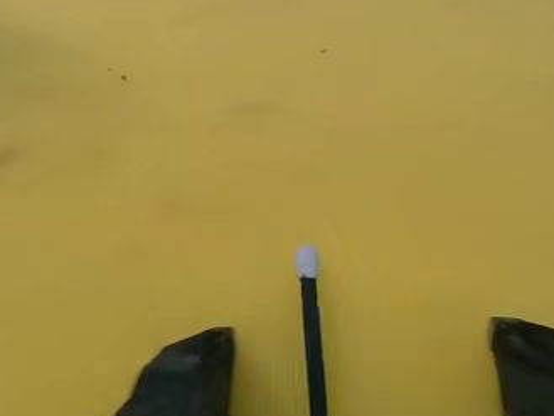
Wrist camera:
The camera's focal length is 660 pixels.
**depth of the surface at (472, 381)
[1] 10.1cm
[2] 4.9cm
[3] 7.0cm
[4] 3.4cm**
1

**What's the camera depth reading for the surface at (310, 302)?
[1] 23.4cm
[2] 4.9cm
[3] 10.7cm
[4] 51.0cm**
3

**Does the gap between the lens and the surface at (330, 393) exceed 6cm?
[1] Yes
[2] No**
1

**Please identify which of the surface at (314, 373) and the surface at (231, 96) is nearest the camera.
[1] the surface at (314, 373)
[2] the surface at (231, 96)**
1

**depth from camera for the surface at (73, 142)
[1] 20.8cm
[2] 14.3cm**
2

